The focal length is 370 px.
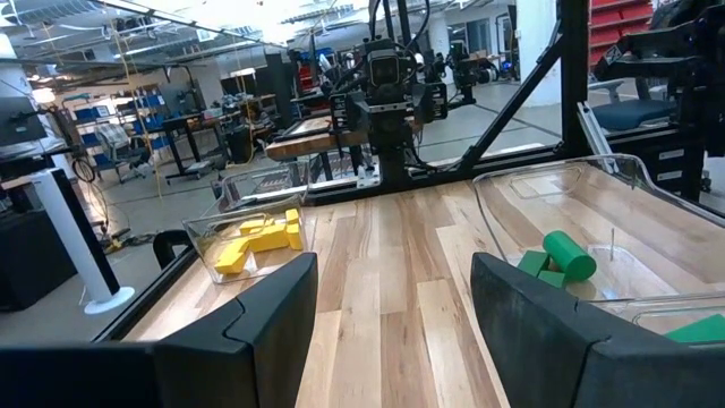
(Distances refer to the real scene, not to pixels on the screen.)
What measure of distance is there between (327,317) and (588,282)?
0.899 feet

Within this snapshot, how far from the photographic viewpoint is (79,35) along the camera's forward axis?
156.67 inches

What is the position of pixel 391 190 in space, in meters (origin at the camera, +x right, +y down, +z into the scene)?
(0.054, -0.034, 0.759)

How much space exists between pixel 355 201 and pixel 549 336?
690 millimetres

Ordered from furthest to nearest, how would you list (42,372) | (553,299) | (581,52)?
(581,52), (553,299), (42,372)

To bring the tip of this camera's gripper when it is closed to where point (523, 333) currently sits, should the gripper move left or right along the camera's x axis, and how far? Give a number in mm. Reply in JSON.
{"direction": "right", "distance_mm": 24}

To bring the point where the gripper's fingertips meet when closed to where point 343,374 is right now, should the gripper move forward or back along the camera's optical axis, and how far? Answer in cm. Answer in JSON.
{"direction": "forward", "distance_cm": 21.3}

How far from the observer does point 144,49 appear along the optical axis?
4310 millimetres

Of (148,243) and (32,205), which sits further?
(148,243)

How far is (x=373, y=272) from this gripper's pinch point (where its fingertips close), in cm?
37.3

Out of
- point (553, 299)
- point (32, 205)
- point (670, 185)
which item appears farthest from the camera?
point (32, 205)

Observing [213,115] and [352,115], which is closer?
[352,115]

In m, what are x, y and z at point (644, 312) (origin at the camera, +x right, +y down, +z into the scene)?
(0.241, 0.091, 0.314)

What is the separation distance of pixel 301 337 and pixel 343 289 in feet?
1.226

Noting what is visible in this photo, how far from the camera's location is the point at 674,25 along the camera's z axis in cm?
70.3

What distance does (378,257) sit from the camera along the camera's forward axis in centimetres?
51.1

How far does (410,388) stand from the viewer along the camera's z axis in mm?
296

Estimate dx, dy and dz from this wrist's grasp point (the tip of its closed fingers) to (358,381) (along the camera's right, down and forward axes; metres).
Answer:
(-0.016, 0.130, 0.203)

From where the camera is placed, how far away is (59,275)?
112.94 inches

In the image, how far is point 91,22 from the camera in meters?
3.991

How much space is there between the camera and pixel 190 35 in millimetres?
4339

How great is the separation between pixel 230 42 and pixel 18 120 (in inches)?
92.66

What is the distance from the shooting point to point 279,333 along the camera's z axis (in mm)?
70

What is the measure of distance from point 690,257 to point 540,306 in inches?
16.97

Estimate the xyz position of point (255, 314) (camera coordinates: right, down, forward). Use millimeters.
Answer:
(-20, 20, 67)

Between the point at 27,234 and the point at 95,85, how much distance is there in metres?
2.284
